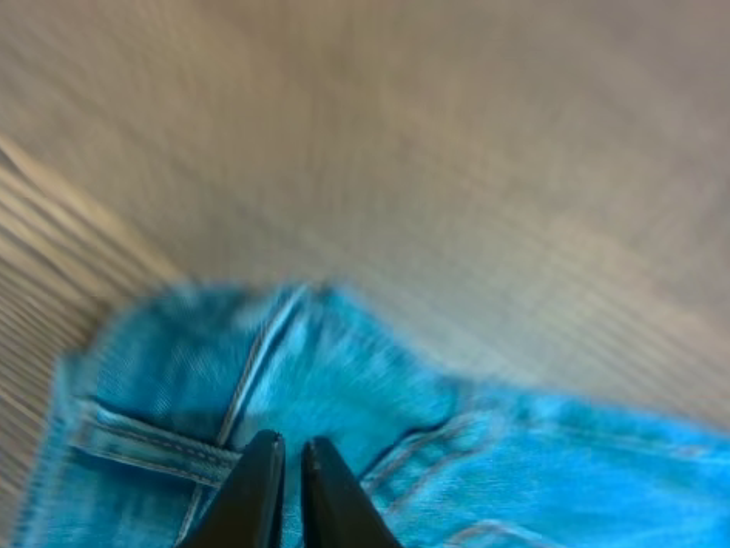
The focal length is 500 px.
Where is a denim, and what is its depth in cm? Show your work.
Location: (505, 470)
Endpoints: (47, 419), (675, 421)
Size in the image = √((675 − 47)² + (421 − 419)²) = 628 px
Physical size ≈ 25.6 cm
Distance from the camera = focal length × physical size ÷ size in the image = 500 × 25.6 ÷ 628 = 20.4 cm
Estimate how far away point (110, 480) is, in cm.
17.6
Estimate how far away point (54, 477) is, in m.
0.173
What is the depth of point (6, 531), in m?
0.167
